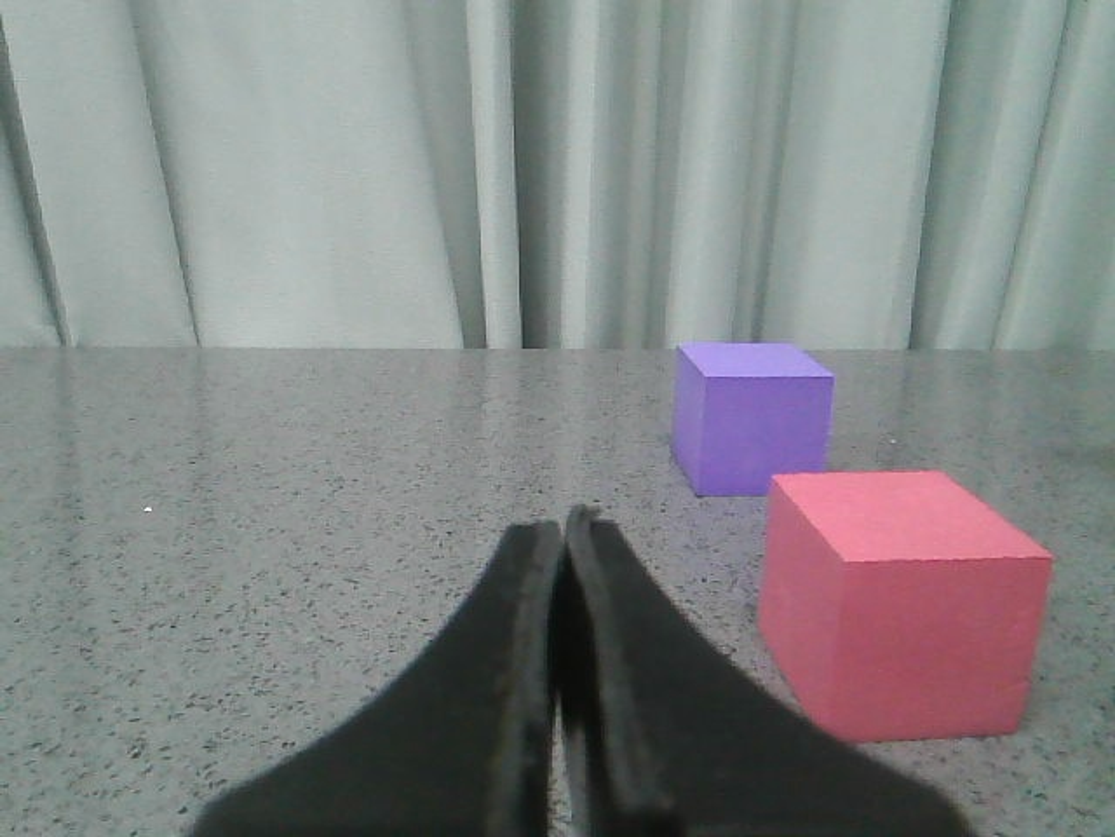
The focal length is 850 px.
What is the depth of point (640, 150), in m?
0.66
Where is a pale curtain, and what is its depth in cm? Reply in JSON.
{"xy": [525, 166], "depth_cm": 64.7}
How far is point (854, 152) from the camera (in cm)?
64.3
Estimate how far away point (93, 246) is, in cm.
61.3
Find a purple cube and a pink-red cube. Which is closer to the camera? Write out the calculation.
Purple cube: at (750, 417), depth ≈ 39.8 cm
Pink-red cube: at (906, 602), depth ≈ 23.6 cm
Compare the depths: 23.6 < 39.8
Closer: pink-red cube
